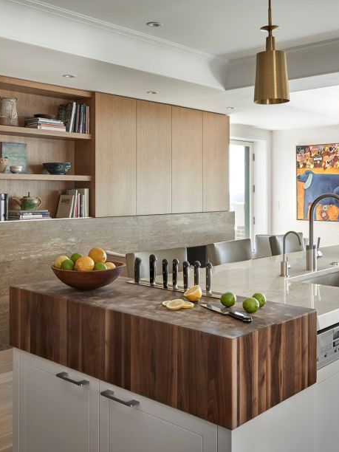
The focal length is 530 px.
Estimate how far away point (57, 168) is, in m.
4.84
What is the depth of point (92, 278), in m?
1.98
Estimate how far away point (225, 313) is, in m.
1.64
